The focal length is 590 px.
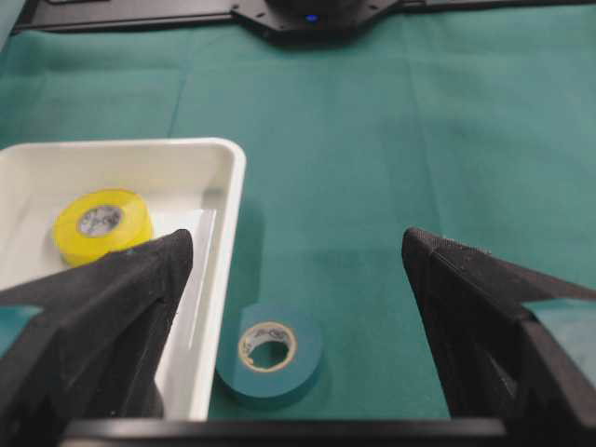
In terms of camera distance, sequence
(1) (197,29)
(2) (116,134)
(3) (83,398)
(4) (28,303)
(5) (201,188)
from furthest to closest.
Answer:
(1) (197,29)
(2) (116,134)
(5) (201,188)
(3) (83,398)
(4) (28,303)

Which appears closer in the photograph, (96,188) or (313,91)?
(96,188)

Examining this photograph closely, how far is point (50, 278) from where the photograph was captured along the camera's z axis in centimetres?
11.6

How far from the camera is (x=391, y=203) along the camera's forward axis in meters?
0.48

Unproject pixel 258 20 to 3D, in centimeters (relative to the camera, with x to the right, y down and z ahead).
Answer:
(-3.5, -22.3, 66.3)

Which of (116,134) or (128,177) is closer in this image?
(128,177)

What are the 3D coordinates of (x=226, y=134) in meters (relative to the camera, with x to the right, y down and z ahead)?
(-0.060, -0.081, 0.563)

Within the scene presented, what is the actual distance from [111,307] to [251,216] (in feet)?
1.24

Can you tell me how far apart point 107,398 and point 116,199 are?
1.211ft

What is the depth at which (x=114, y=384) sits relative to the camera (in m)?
0.13

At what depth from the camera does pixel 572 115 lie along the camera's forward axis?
0.55 metres

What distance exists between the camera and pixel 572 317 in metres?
0.10

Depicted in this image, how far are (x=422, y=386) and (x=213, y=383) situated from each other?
133 millimetres

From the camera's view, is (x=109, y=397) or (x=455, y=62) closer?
(x=109, y=397)

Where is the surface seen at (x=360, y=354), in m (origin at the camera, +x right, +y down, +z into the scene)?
(0.047, 0.089, 0.391)

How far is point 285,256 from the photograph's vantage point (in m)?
0.45

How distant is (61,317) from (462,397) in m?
0.08

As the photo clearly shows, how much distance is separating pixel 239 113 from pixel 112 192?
0.534ft

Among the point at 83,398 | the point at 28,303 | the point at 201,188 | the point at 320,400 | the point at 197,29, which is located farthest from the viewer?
the point at 197,29

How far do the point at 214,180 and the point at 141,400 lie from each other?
14.82 inches

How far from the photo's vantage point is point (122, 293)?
0.375ft

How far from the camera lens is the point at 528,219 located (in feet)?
1.52

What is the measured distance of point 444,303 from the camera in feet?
0.44
